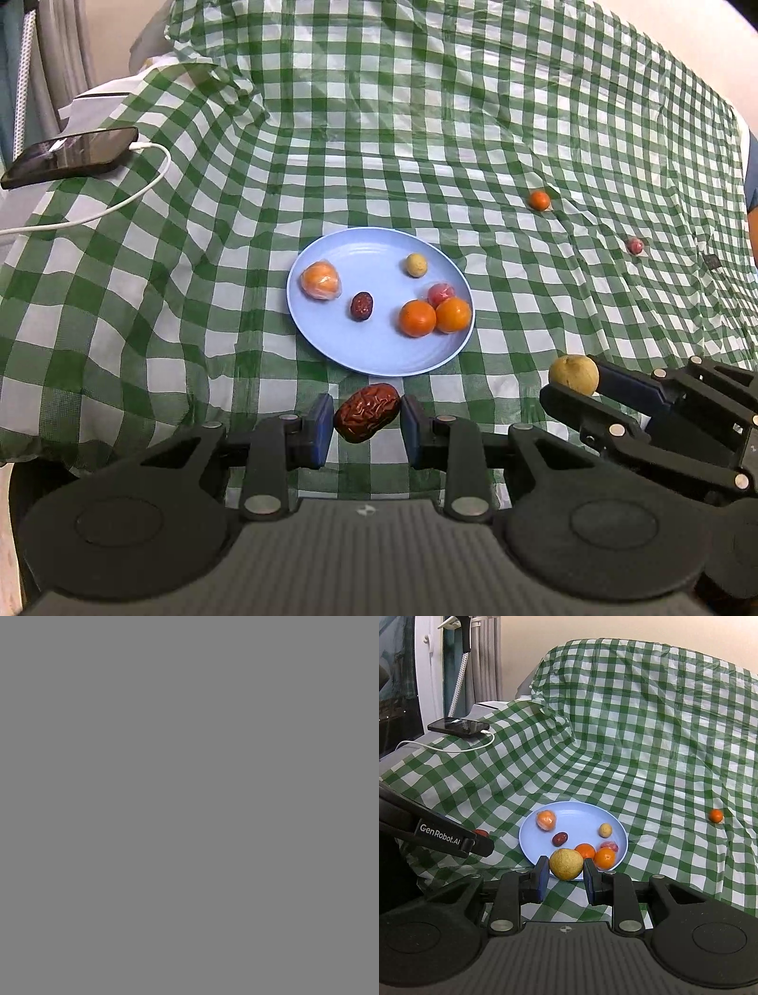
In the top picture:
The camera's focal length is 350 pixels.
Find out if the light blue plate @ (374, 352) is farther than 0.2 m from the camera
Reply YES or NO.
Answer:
YES
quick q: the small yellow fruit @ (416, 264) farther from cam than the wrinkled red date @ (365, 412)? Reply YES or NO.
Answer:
YES
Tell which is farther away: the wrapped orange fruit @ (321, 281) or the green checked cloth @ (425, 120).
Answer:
the green checked cloth
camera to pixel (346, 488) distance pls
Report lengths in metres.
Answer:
0.264 m
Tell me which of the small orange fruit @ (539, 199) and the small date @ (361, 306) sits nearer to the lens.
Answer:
the small date
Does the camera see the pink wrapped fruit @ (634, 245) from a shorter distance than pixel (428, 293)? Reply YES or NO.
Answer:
NO
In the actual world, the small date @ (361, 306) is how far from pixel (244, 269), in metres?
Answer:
0.137 m
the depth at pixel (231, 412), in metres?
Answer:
0.274 m
